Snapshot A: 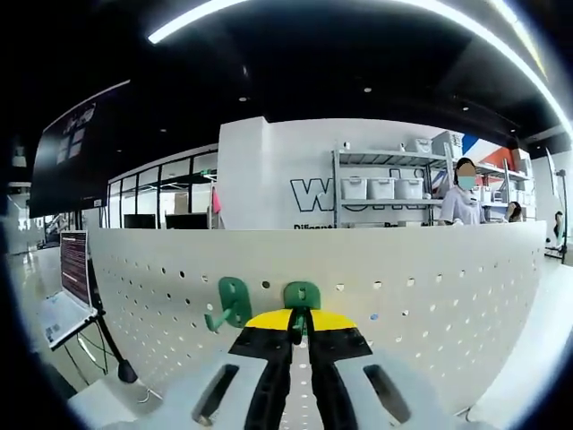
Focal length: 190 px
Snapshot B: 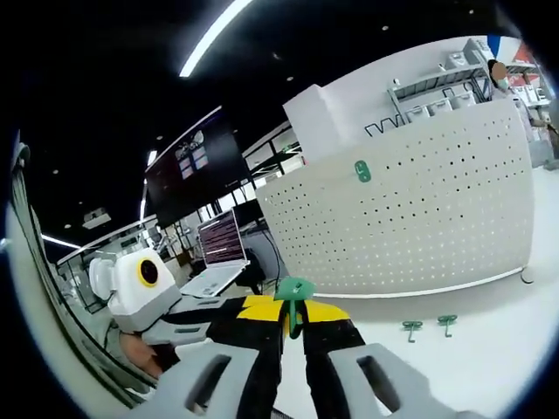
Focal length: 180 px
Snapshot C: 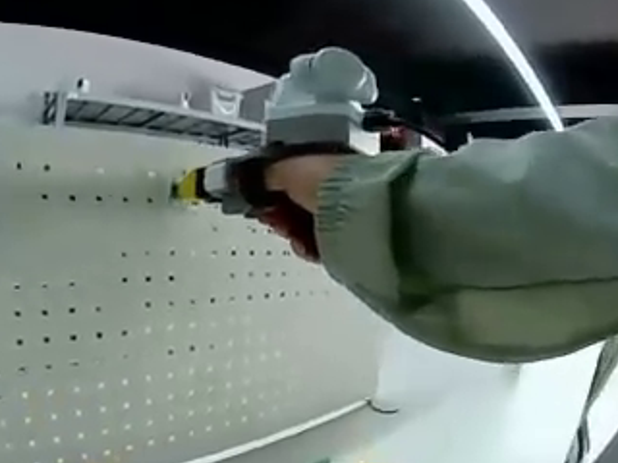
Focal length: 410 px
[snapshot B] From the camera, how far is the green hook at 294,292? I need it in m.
0.11
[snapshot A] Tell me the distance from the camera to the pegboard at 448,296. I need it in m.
0.10
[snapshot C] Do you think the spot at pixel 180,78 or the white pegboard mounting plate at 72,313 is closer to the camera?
white pegboard mounting plate at 72,313
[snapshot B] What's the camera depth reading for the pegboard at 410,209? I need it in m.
0.30
